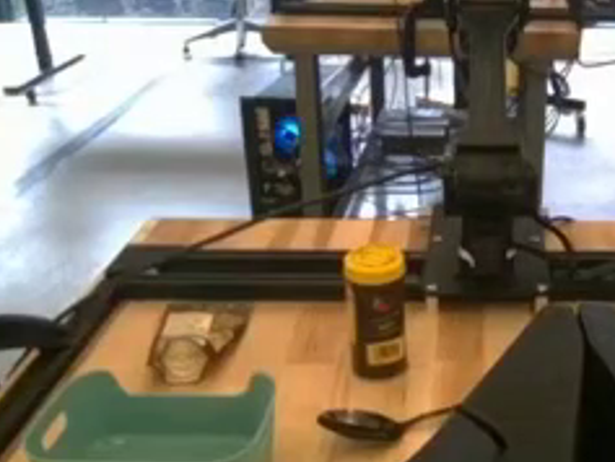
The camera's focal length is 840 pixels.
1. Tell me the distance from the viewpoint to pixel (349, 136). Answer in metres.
2.758
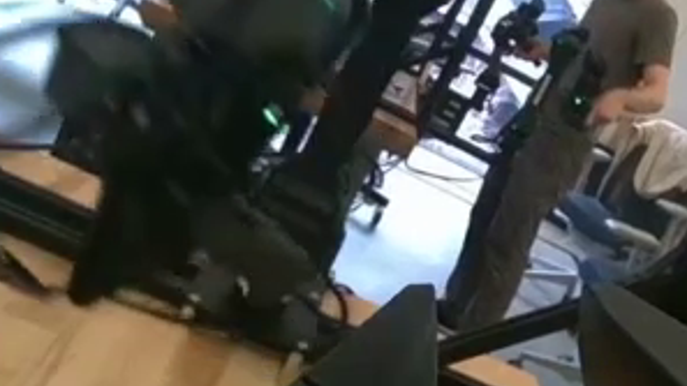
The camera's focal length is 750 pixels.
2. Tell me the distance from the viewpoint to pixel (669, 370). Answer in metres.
0.072
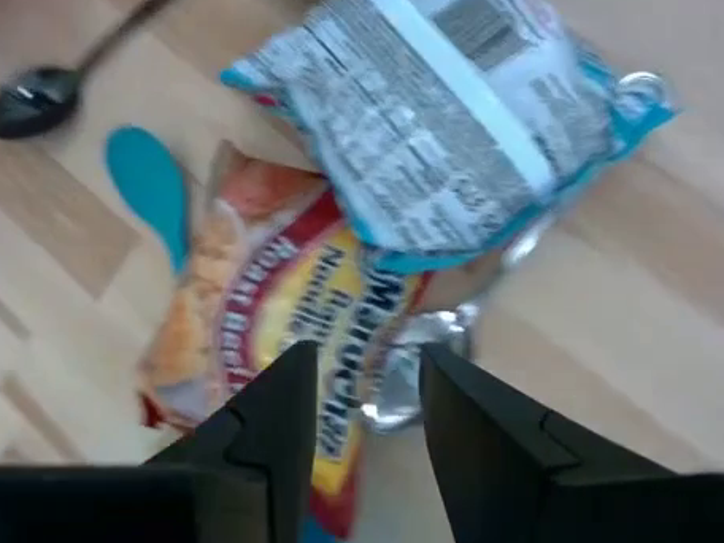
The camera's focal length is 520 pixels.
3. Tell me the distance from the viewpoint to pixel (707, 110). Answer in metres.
0.210
